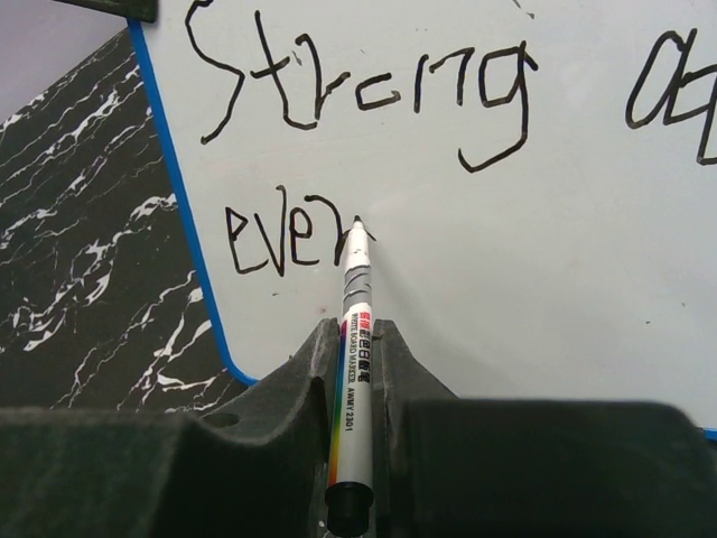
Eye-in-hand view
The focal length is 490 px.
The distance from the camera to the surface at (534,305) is 8.1 inches.
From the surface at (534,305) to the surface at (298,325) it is 4.6 inches.
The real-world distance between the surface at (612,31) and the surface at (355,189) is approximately 4.2 inches.
